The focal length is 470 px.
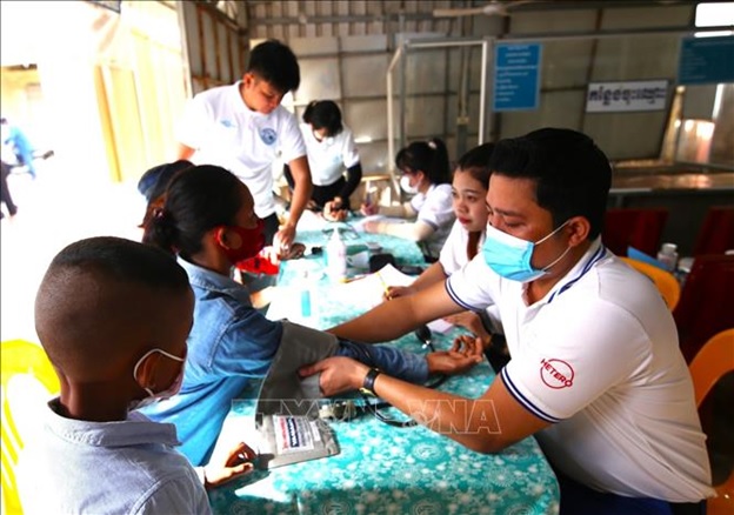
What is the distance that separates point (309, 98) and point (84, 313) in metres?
7.96

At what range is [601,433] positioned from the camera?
3.32ft

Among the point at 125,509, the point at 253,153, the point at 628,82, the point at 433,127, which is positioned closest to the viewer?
the point at 125,509

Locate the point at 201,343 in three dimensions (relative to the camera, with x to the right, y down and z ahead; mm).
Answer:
(-395, 207, 1119)

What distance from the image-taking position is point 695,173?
5141 mm

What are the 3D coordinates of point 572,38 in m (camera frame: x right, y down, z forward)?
(1.56, -1.67, 3.56)

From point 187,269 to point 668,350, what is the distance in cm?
109

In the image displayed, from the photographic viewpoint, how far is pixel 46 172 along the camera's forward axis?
3773 mm

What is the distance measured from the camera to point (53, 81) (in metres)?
2.78

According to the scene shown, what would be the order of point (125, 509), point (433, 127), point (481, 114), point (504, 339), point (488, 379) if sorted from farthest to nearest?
point (433, 127) → point (481, 114) → point (504, 339) → point (488, 379) → point (125, 509)

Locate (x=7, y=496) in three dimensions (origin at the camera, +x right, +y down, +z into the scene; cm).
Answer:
(-104, 69, 136)

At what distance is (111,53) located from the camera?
3014 millimetres

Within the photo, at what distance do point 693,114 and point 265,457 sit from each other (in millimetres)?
6239

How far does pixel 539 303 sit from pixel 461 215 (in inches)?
34.8

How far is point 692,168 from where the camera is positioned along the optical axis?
5.36m

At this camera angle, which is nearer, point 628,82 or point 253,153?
point 253,153

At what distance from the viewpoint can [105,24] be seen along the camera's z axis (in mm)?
2873

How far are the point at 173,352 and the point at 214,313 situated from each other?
0.39 meters

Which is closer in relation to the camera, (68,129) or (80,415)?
(80,415)

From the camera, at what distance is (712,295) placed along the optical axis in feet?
6.86

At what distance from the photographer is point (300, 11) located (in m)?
7.76

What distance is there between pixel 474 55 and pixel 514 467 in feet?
20.6
